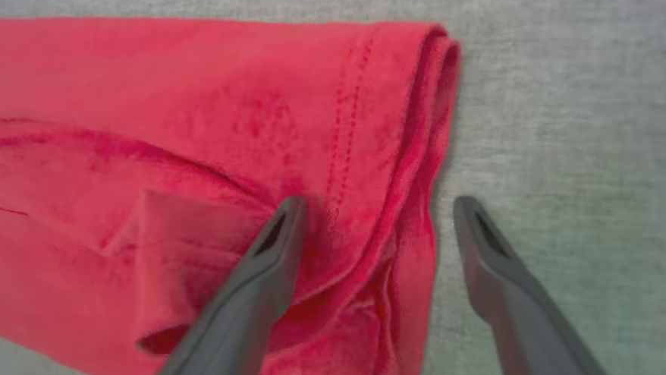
the spot at 109,0 behind the spot at 397,61 (depth) - 6 centimetres
camera range to the spot at 192,343 - 7 centimetres
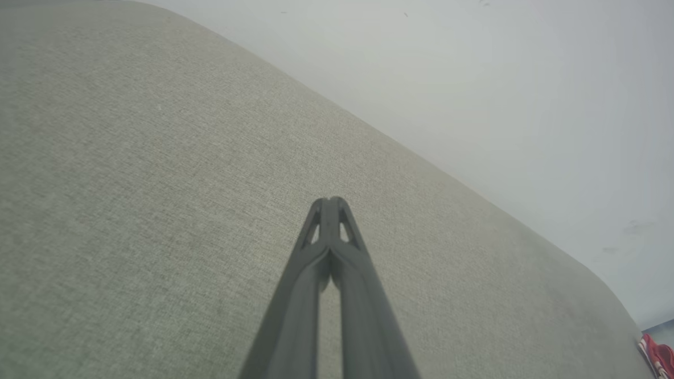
camera range to the spot at 239,251 - 19 centimetres
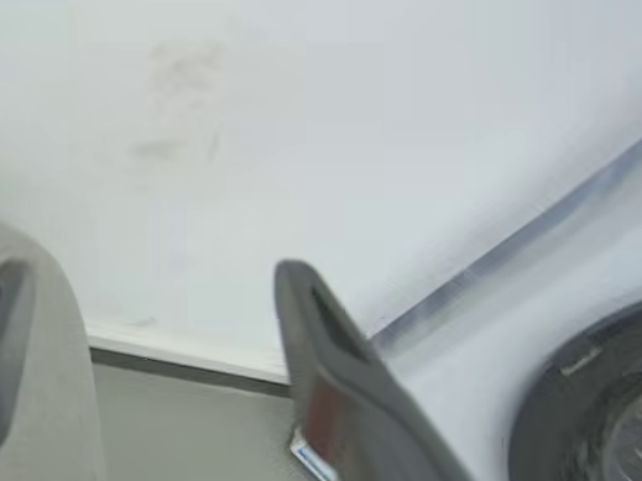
camera range to the spot at 366,287 - 91 centimetres
